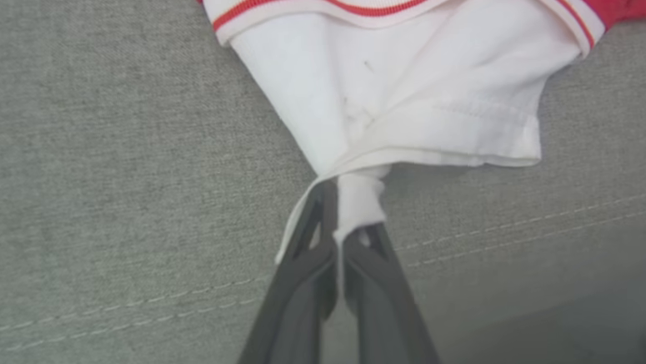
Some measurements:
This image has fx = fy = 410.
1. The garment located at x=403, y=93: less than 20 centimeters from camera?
yes
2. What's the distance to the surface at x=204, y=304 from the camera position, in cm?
15.9 centimeters
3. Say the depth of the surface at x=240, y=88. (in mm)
150 millimeters
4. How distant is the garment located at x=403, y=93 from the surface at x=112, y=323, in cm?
13.1 centimeters
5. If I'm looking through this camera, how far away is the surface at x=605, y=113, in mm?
164 millimeters
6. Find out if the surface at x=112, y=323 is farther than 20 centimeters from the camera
no
